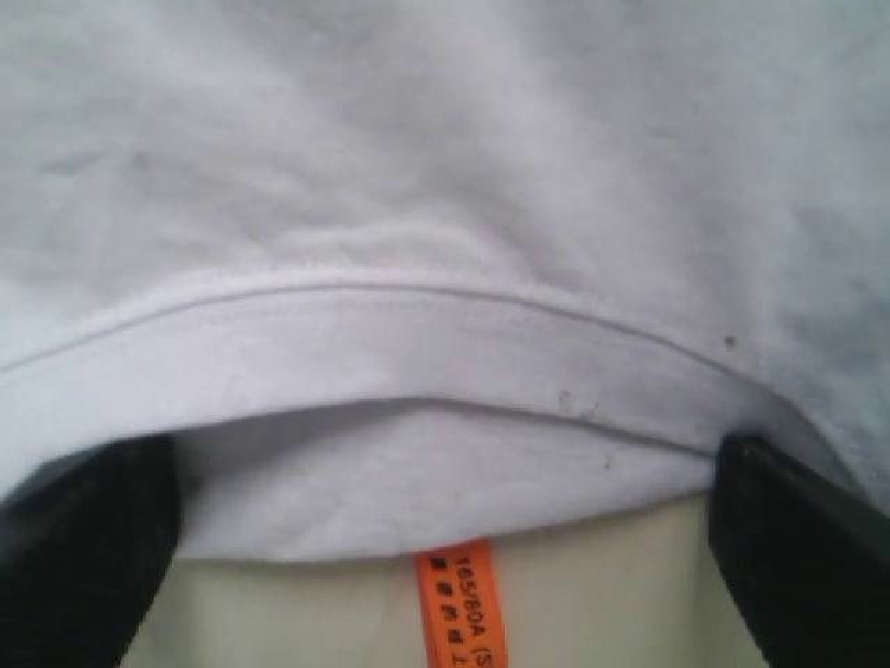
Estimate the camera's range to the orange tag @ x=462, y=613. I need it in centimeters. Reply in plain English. By my estimate, the orange tag @ x=462, y=613 is 11.9 centimetres from the camera.
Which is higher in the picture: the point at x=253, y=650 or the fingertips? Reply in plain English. In the picture, the fingertips appear higher than the point at x=253, y=650.
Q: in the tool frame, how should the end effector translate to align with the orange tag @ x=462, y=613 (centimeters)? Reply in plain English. Getting the TCP in line with the orange tag @ x=462, y=613 takes 0.2 centimetres right and 2.0 centimetres down.
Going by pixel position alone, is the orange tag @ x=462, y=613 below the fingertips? Yes.
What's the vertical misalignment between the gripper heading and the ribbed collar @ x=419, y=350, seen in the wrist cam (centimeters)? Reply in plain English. From the hand camera's perspective, the ribbed collar @ x=419, y=350 is offset from the gripper centerline by 3.1 centimetres up.
